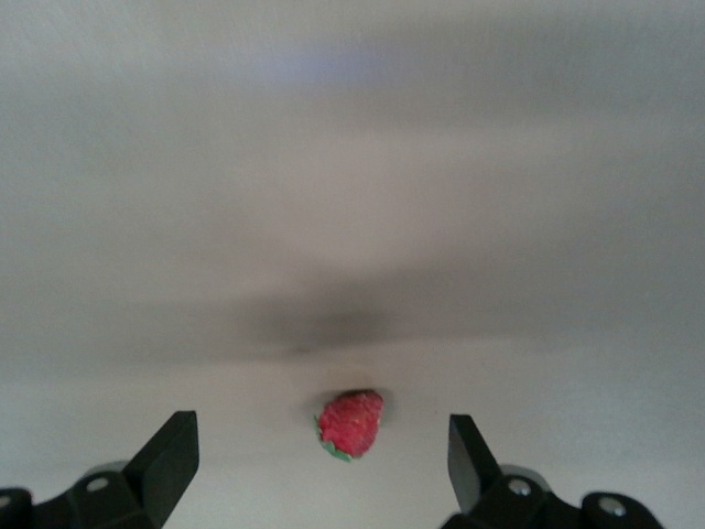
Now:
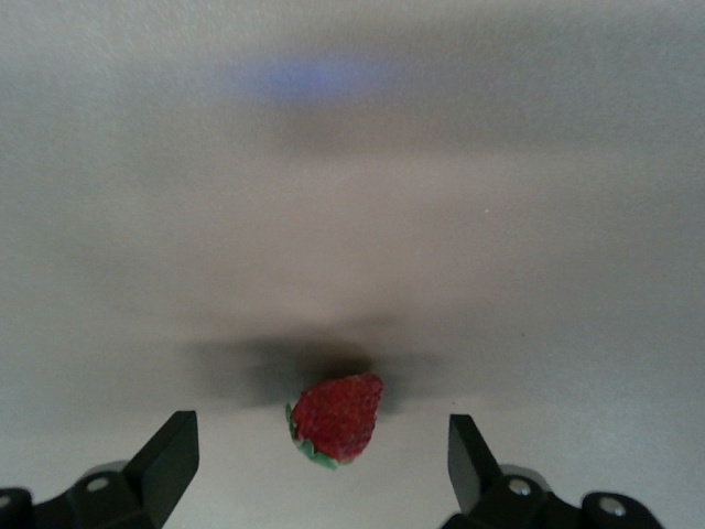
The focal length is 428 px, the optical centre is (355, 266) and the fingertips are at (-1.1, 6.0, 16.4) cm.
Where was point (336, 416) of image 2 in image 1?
[350, 425]
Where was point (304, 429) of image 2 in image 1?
[327, 434]
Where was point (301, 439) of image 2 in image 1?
[325, 440]
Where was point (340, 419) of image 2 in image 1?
[353, 427]
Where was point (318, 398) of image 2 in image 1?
[337, 413]
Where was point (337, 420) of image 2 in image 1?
[351, 428]
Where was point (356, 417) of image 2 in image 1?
[364, 425]
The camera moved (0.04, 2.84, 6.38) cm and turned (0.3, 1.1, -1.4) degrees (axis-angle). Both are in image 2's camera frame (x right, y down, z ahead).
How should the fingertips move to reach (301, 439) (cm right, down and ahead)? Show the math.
Match in image 1: (325, 440)
Lens distortion: small, but the parallax is too slight for a reliable depth
Depth ~ 15.0 cm
Right of the camera = (x - centre x) * depth / focal length = (301 - 355) * 15.0 / 428 = -1.9 cm
Down from the camera = (y - centre y) * depth / focal length = (439 - 266) * 15.0 / 428 = 6.1 cm
Offset = (right, down, depth) - fingertips = (-1.9, 6.1, 15.0) - (-1.1, 6.0, 16.4) = (-0.8, 0.1, -1.4) cm
Would closing now pinch that exact spot? yes
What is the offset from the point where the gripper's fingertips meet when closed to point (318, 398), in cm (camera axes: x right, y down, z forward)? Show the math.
Match in image 1: (337, 413)
Lens distortion: small
Corrected for the turn = (337, 413) rotated by (-0.3, -1.1, 1.4) degrees = (325, 415)
Shift in y = 415 - 398 = 17 px
Pixels from centre = 415 - 266 = 149 px
Depth = (focal length * move down - pixels from centre * move ahead) / shift = (428 * 2.84 - 149 * 6.38) / 17 = (1215.52 - 950.62) / 17 = 264.9 / 17 = 15.6 cm
Right of the camera = (x - centre x) * depth / focal length = (318 - 355) * 15.6 / 428 = -1.3 cm
Down from the camera = (y - centre y) * depth / focal length = (398 - 266) * 15.6 / 428 = 4.8 cm
Offset = (right, down, depth) - fingertips = (-1.3, 4.8, 15.6) - (-1.1, 6.0, 16.4) = (-0.2, -1.2, -0.8) cm
Would closing now pinch that exact spot? maybe
